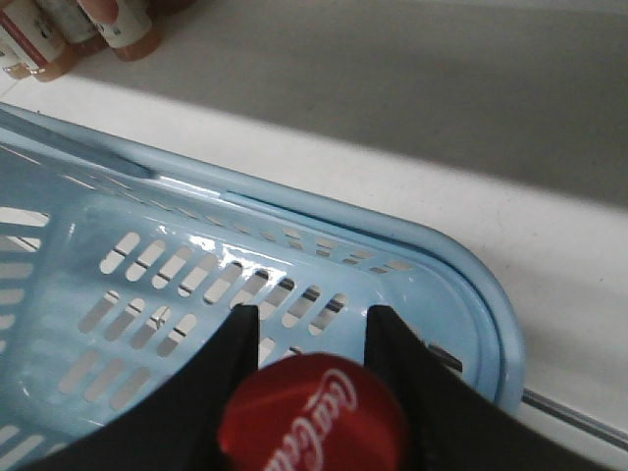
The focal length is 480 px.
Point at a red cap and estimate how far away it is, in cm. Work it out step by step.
Pixel: (312, 412)
Opposite edges: (225, 412), (401, 412)
Span in pixels = 401 - 225 = 176 px
True span ≈ 2.6 cm
Depth = focal length * true span / span in pixels = 480 * 2.6 / 176 = 7.1 cm
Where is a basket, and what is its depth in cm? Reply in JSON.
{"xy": [133, 244], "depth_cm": 34.1}
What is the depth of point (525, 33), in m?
0.45
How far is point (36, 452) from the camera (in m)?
0.30
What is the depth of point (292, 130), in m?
0.46
